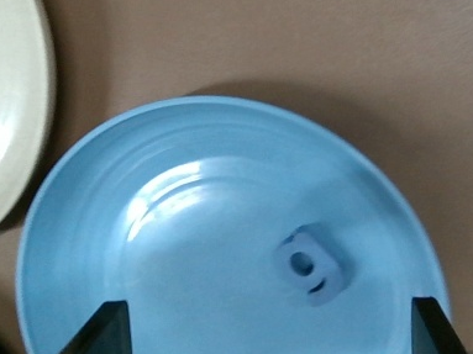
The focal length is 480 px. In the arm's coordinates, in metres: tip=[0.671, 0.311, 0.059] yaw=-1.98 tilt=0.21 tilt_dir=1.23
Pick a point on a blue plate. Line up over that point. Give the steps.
Blue plate: at (264, 253)
Where the gripper would land: (302, 249)
Error right in the image ≈ -0.020 m
Error up in the image ≈ -0.005 m
Image right, in the arm's axes = (cos(yaw), sin(yaw)) = (cos(-1.98), sin(-1.98)) = (-0.398, -0.917)
Image up, in the arm's axes = (-sin(yaw), cos(yaw)) = (0.917, -0.398)
Move = error right * image right + error up * image up = -0.020 * (-0.398, -0.917) + (-0.005) * (0.917, -0.398) = (0.003, 0.020) m
Target = tip + move = (0.671, 0.311) + (0.003, 0.020) = (0.674, 0.331) m
Distance to move = sqrt(0.003^2 + 0.020^2) = 0.02022 m
Already lined up (within 0.02 m)? 0.02022 >= 0.02, so no
